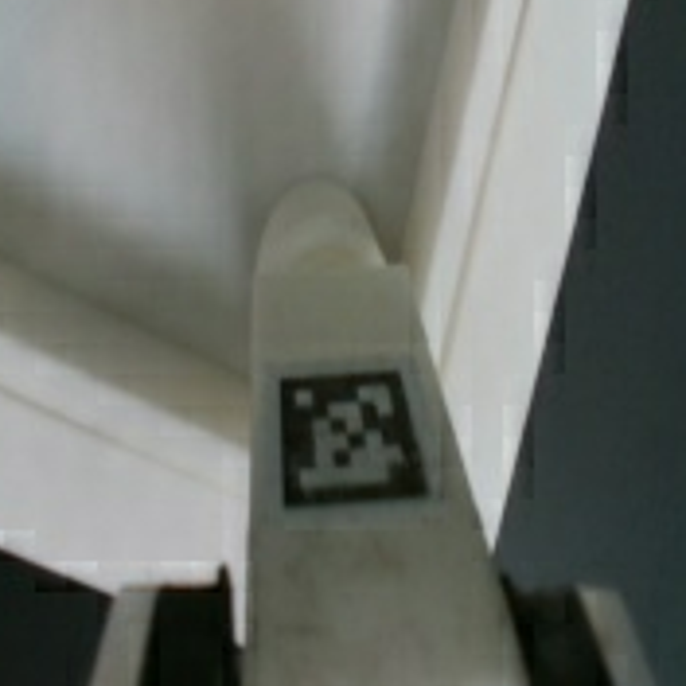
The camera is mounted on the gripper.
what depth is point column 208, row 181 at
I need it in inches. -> Around 6.0 in.
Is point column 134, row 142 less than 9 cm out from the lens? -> Nope.
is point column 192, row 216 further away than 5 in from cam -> Yep.
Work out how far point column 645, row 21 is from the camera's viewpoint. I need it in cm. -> Depth: 16.3 cm.
